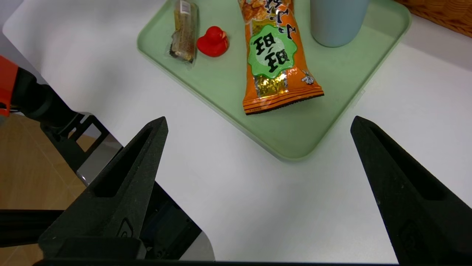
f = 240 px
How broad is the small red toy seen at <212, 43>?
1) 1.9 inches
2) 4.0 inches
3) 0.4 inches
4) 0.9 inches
1) 1.9 inches
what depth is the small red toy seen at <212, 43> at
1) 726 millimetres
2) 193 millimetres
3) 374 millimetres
3) 374 millimetres
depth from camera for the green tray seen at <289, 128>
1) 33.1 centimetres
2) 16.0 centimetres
1) 33.1 centimetres
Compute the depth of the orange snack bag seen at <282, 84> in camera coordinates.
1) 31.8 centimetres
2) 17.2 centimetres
1) 31.8 centimetres
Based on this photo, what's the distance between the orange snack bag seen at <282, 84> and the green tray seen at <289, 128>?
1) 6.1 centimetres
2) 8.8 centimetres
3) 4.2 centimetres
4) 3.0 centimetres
1) 6.1 centimetres
